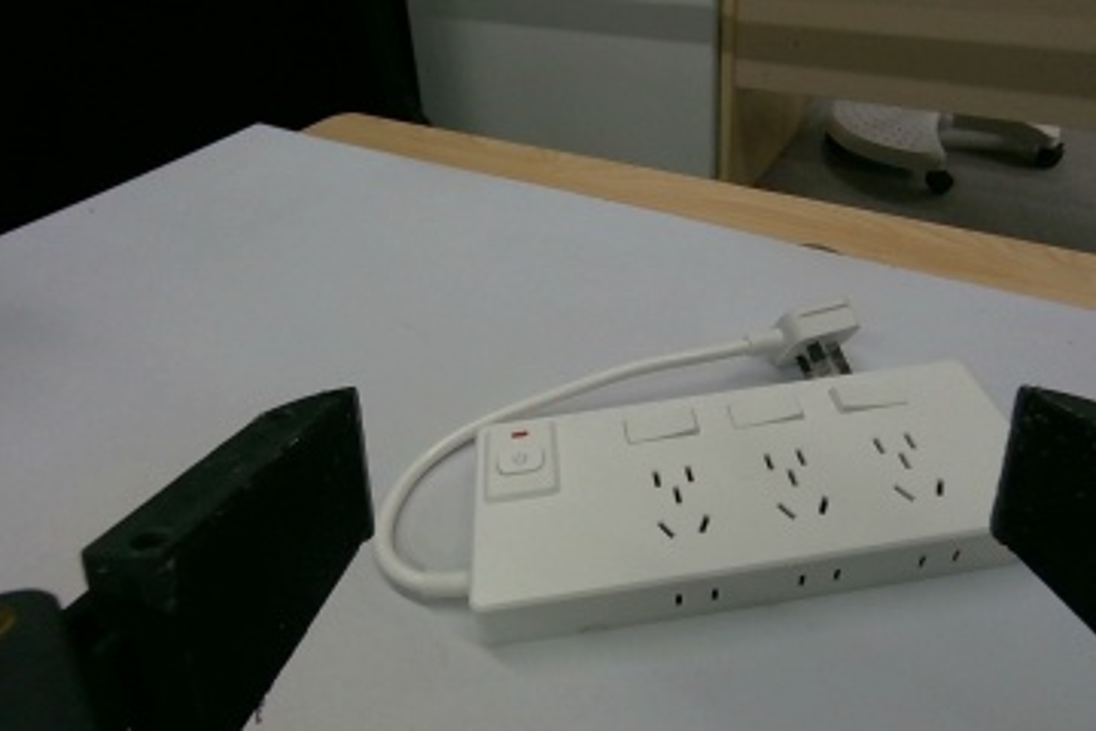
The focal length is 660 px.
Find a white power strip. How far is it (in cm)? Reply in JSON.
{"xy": [707, 504], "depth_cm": 24.2}
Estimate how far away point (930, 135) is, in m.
1.727
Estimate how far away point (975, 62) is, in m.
1.254
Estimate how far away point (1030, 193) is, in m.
1.696
